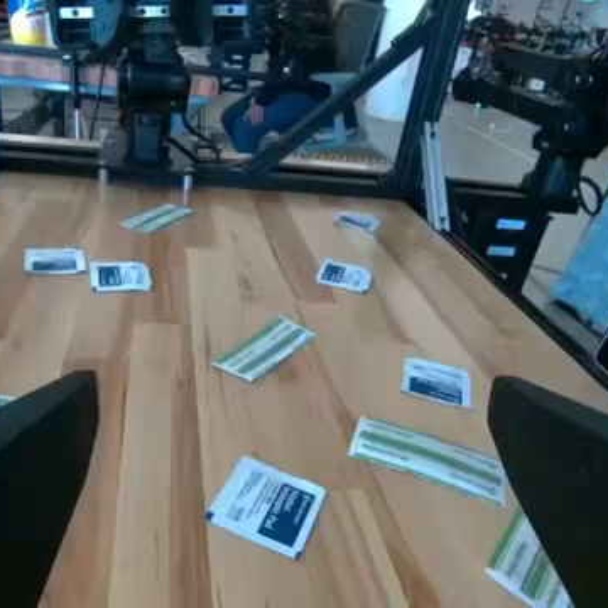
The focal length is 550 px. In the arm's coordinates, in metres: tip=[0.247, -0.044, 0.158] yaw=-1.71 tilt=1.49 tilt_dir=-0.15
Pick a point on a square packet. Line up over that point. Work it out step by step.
Square packet: at (269, 504)
Where the gripper would land: below the image
Gap right in the image: about 0.013 m
Gap up in the image: about 0.124 m
Image right, in the arm's axes = (cos(yaw), sin(yaw)) = (cos(-1.71), sin(-1.71)) = (-0.139, -0.990)
Image up, in the arm's axes = (-sin(yaw), cos(yaw)) = (0.990, -0.139)
Move = gap right * image right + gap up * image up = 0.013 * (-0.139, -0.990) + 0.124 * (0.990, -0.139) = (0.121, -0.030) m
Goal = tip + move = (0.247, -0.044) + (0.121, -0.030) = (0.368, -0.074) m
Distance to move = sqrt(0.121^2 + (-0.030)^2) = 0.125 m
Lined up before the move (within 0.02 m)? 0.125 >= 0.02, so no
